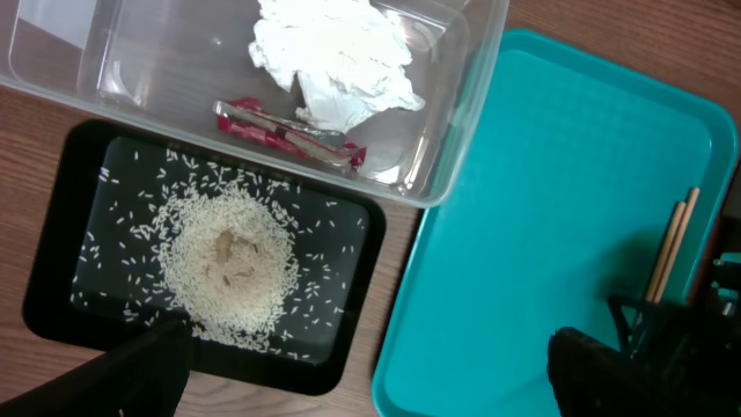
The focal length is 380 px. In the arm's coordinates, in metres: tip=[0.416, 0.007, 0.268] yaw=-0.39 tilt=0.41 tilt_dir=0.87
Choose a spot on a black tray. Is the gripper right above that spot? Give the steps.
Black tray: at (75, 320)
Spot straight below the gripper: (332, 226)
Gap right in the picture ≈ -0.235 m
Gap up in the picture ≈ -0.087 m
Picture right, in the arm's axes = (cos(yaw), sin(yaw)) = (cos(-0.39), sin(-0.39)) = (0.925, -0.380)
Picture up, in the arm's axes = (-sin(yaw), cos(yaw)) = (0.380, 0.925)
Move = gap right * picture right + gap up * picture up = -0.235 * (0.925, -0.380) + (-0.087) * (0.380, 0.925) = (-0.250, 0.009) m
New position = tip + move = (0.416, 0.007) + (-0.250, 0.009) = (0.166, 0.016) m
Distance to move = sqrt((-0.250)^2 + 0.009^2) = 0.250 m
Lined up (within 0.02 m)? 0.250 >= 0.02, so no
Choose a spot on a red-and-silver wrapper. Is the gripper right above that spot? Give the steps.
Red-and-silver wrapper: at (309, 143)
Spot straight below the gripper: (332, 226)
Gap right in the picture ≈ -0.020 m
Gap up in the picture ≈ 0.073 m
Picture right, in the arm's axes = (cos(yaw), sin(yaw)) = (cos(-0.39), sin(-0.39)) = (0.925, -0.380)
Picture up, in the arm's axes = (-sin(yaw), cos(yaw)) = (0.380, 0.925)
Move = gap right * picture right + gap up * picture up = -0.020 * (0.925, -0.380) + 0.073 * (0.380, 0.925) = (0.009, 0.075) m
New position = tip + move = (0.416, 0.007) + (0.009, 0.075) = (0.425, 0.082) m
Distance to move = sqrt(0.009^2 + 0.075^2) = 0.076 m
Lined up (within 0.02 m)? 0.076 >= 0.02, so no
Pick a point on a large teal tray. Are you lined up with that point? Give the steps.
Large teal tray: at (598, 144)
Spot straight below the gripper: (332, 226)
Gap right in the picture ≈ 0.274 m
Gap up in the picture ≈ 0.086 m
Picture right, in the arm's axes = (cos(yaw), sin(yaw)) = (cos(-0.39), sin(-0.39)) = (0.925, -0.380)
Picture up, in the arm's axes = (-sin(yaw), cos(yaw)) = (0.380, 0.925)
Move = gap right * picture right + gap up * picture up = 0.274 * (0.925, -0.380) + 0.086 * (0.380, 0.925) = (0.286, -0.025) m
New position = tip + move = (0.416, 0.007) + (0.286, -0.025) = (0.702, -0.018) m
Distance to move = sqrt(0.286^2 + (-0.025)^2) = 0.287 m
Lined up (within 0.02 m)? 0.287 >= 0.02, so no
